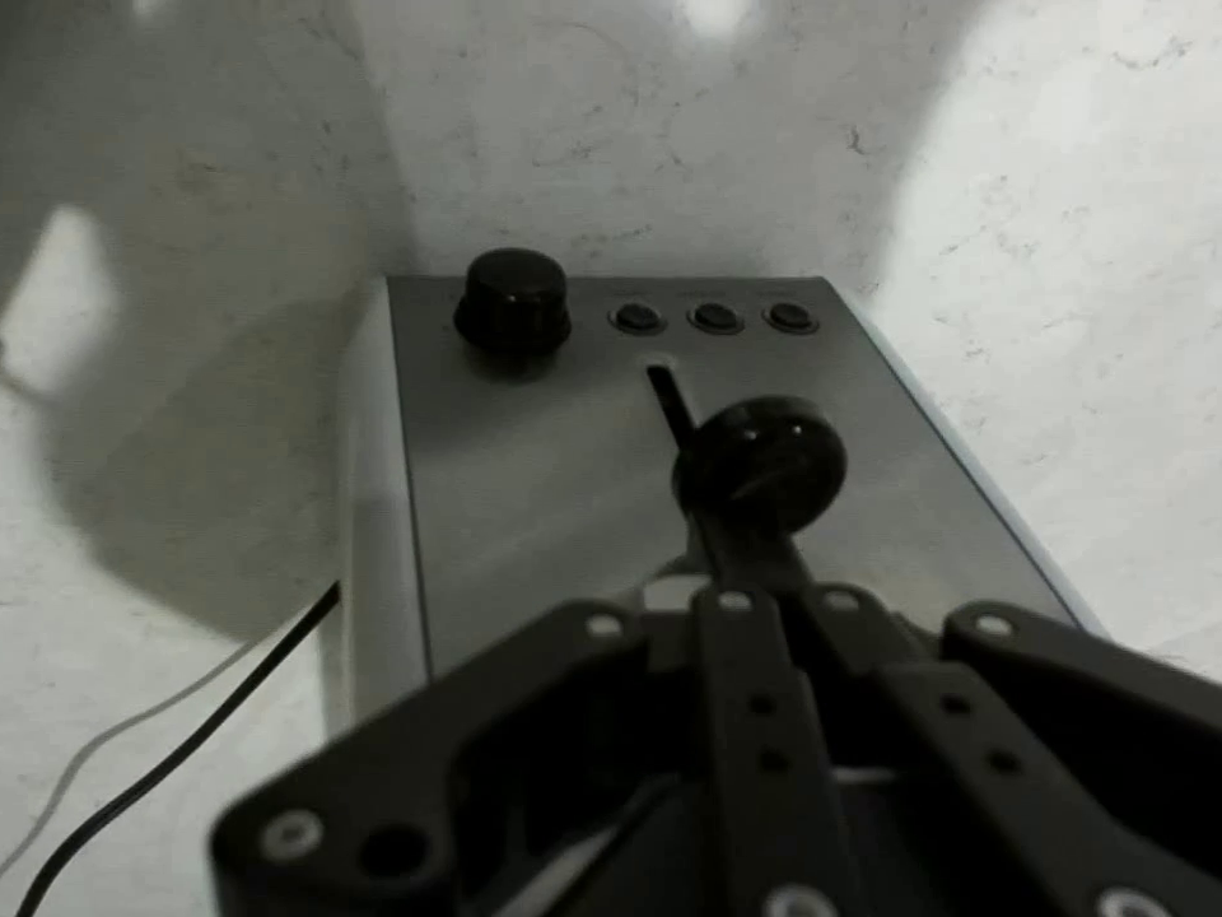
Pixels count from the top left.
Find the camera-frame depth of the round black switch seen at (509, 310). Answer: Estimated at 22.7 cm.
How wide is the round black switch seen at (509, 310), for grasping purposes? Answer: My estimate is 2.6 cm.
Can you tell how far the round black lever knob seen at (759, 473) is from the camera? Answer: That's 16.0 cm.
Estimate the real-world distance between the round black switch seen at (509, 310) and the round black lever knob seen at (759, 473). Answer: roughly 9.0 cm
